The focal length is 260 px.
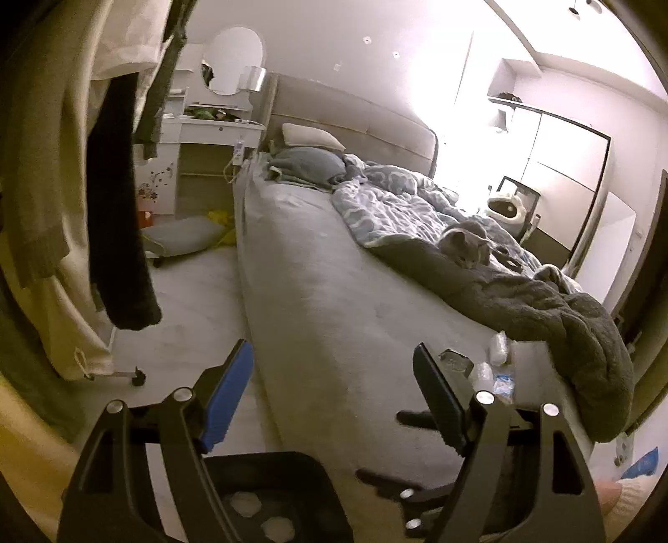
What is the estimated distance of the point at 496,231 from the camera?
1243 mm

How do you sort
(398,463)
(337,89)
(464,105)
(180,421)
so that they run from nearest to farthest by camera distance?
(180,421) → (398,463) → (337,89) → (464,105)

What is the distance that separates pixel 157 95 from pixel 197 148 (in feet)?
2.726

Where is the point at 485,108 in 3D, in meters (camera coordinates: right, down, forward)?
(1.698, -1.853, 2.008)

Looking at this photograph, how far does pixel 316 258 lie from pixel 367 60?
1883 mm

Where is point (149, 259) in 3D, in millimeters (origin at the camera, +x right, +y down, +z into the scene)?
(-901, -84, 1028)

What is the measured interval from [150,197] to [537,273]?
198.5 centimetres

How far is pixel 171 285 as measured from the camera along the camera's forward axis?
94.3 centimetres

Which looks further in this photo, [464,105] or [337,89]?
[464,105]

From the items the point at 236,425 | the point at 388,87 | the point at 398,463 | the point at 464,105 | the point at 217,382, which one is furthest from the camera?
the point at 464,105

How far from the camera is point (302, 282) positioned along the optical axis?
0.512 metres

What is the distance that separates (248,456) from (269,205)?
0.766m

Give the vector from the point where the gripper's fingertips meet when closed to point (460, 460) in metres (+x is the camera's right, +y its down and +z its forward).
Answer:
(0.150, 0.181, 0.085)

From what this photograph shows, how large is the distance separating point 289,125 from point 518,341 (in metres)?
1.533

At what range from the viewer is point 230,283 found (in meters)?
1.071

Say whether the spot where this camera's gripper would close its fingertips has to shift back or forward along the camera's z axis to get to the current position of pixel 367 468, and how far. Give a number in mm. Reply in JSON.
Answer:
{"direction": "forward", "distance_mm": 112}

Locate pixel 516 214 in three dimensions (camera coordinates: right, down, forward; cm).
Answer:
(146.9, -48.9, 161.9)

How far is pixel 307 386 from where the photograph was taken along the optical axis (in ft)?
1.277

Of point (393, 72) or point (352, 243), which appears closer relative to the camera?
point (352, 243)

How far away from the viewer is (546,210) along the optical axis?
5.234 feet

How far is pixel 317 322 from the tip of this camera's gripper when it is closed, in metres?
0.301

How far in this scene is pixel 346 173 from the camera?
3.977ft

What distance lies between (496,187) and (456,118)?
0.795 m

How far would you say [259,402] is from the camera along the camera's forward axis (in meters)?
0.652

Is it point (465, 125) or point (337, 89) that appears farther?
point (465, 125)

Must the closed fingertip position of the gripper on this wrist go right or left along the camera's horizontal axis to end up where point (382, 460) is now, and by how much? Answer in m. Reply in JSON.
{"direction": "right", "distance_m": 0.058}

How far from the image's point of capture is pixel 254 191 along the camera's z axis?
1.085m
